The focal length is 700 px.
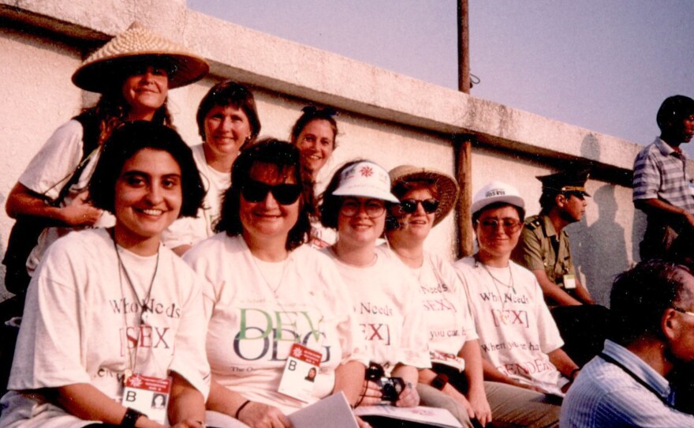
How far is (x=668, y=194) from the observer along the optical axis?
21.6ft

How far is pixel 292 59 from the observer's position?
5133 millimetres

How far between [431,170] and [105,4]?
2168 millimetres

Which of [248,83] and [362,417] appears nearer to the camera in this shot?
[362,417]

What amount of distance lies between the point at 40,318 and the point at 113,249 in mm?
377

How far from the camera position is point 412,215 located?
12.8 feet

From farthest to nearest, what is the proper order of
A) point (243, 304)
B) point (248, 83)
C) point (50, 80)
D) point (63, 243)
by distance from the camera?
point (248, 83), point (50, 80), point (243, 304), point (63, 243)

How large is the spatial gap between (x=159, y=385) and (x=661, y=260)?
1.97 meters

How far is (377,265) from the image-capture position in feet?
12.0

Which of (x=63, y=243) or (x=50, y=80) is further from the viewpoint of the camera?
(x=50, y=80)

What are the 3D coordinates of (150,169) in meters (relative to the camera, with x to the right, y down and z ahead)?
(-0.73, -0.17, 2.60)

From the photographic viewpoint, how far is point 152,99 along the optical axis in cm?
349

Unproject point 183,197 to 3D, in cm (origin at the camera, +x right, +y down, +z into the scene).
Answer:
(-65, -7, 278)

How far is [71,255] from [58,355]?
0.34 meters

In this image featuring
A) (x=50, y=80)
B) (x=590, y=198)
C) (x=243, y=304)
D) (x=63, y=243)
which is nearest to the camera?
(x=63, y=243)

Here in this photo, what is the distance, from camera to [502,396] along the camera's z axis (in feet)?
12.7

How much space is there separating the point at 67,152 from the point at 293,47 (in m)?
2.34

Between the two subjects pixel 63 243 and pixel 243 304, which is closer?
pixel 63 243

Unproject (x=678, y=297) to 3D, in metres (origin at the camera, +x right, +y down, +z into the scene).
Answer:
(1.23, 0.31, 2.59)

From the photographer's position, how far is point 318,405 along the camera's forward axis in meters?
2.60

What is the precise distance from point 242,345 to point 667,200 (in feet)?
16.9

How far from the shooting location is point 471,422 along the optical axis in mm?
3508

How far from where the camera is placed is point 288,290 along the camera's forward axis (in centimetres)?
303
